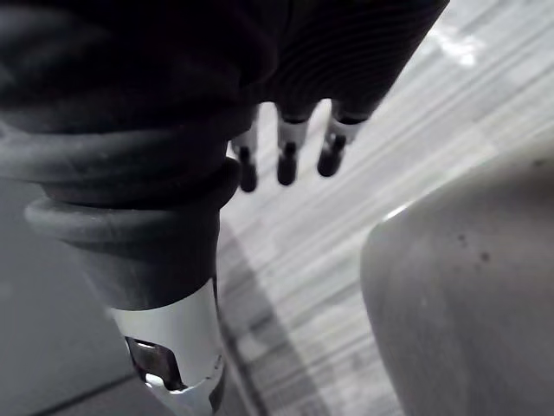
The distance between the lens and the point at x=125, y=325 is 7.4 centimetres.
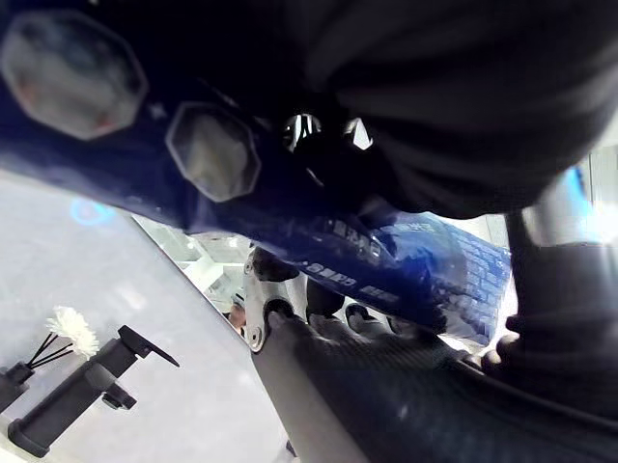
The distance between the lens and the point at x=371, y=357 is 9.2 centimetres.
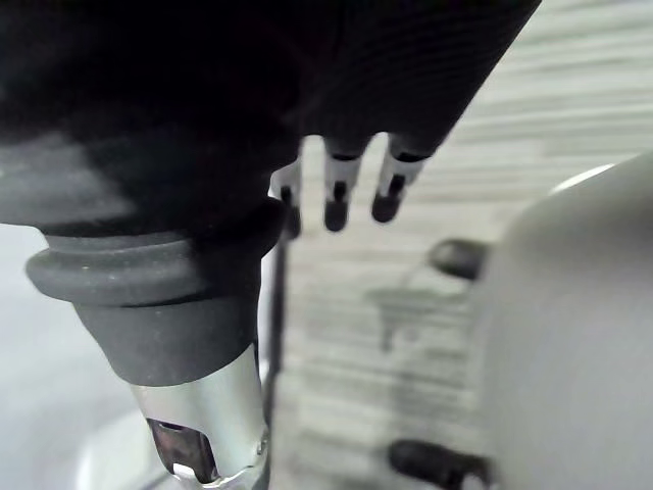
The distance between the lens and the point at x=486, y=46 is 6.6 centimetres.
